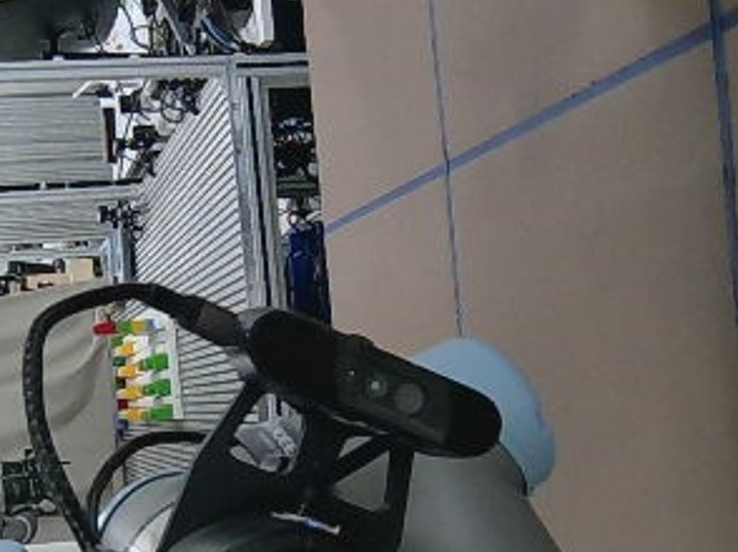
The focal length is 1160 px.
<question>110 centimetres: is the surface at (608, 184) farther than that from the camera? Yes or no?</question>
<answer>no</answer>
